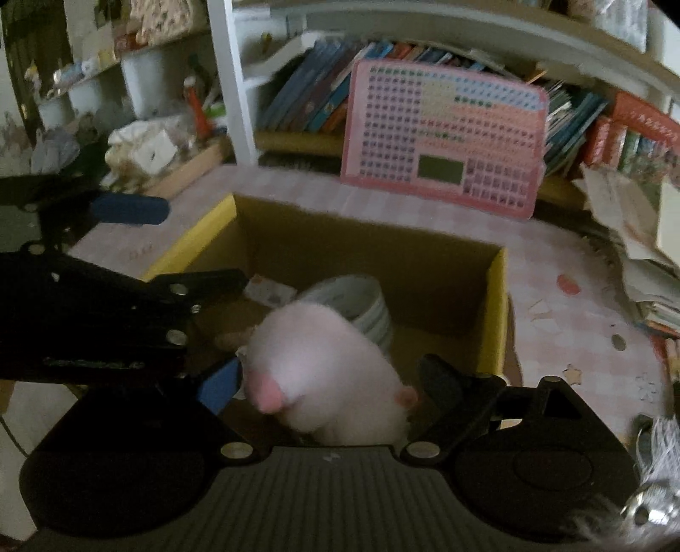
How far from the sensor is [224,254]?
28.3 cm

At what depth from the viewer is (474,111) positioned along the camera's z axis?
386mm

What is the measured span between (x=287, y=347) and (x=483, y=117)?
0.44 metres

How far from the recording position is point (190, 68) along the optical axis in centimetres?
74.6

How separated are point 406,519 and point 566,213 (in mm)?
582

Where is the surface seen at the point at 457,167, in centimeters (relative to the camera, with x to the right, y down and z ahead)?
(19.3, -17.4, 42.8)

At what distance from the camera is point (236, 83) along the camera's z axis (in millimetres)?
463

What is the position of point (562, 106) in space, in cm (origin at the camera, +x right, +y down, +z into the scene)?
(37.7, -28.6, 34.8)

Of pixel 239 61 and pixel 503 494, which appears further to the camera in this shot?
pixel 239 61

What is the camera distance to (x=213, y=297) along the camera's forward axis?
0.13m

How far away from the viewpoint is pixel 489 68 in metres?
0.37

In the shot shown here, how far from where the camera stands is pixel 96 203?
0.14m

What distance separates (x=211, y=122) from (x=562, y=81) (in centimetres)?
69.2

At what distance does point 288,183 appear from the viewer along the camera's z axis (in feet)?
1.69

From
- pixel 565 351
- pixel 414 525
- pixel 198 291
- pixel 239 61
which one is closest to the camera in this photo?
pixel 414 525

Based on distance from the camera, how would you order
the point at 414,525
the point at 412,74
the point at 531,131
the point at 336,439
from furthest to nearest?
1. the point at 412,74
2. the point at 531,131
3. the point at 336,439
4. the point at 414,525

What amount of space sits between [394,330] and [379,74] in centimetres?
39.0

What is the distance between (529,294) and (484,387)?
11.76 inches

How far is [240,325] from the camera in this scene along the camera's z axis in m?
0.31

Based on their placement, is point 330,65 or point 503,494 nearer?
point 503,494

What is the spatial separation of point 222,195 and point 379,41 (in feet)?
1.24

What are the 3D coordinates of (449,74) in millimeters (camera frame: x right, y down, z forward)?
(180, -315, 379)

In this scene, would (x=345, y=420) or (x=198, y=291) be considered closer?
(x=198, y=291)
